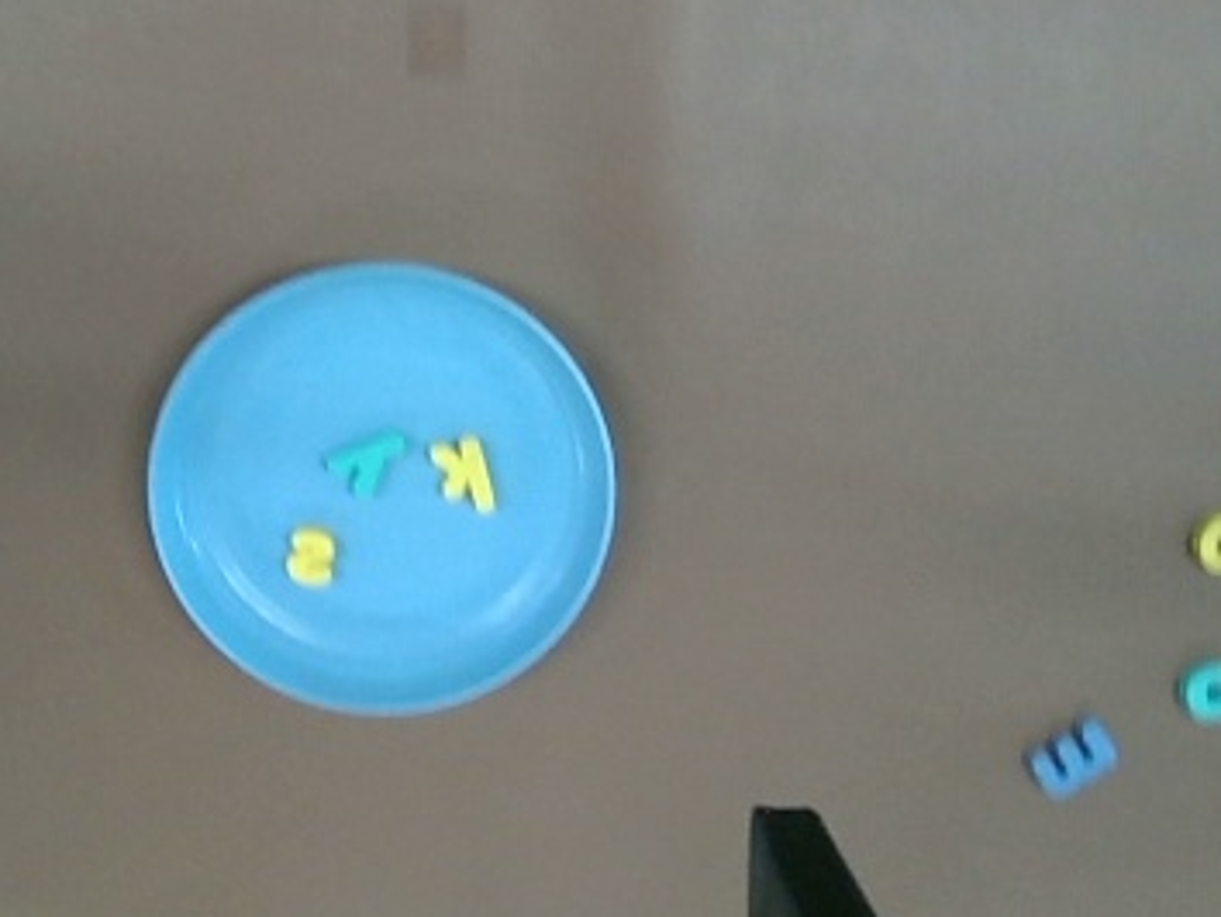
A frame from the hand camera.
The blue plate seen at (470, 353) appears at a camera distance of 57.4 cm.
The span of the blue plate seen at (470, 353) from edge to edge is 20.0 cm.
